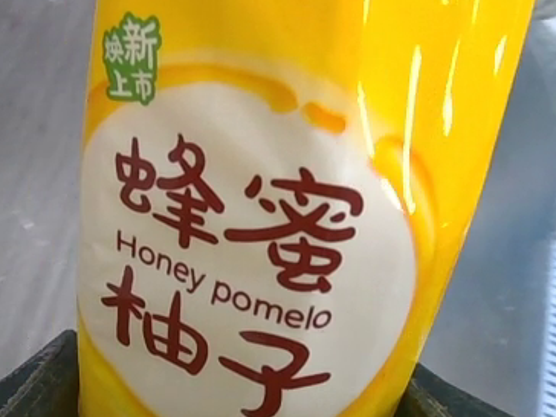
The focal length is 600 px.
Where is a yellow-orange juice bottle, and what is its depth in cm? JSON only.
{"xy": [304, 57], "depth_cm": 6.8}
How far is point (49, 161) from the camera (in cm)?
37.8
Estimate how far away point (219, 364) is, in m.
0.086
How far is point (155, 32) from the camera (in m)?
0.075
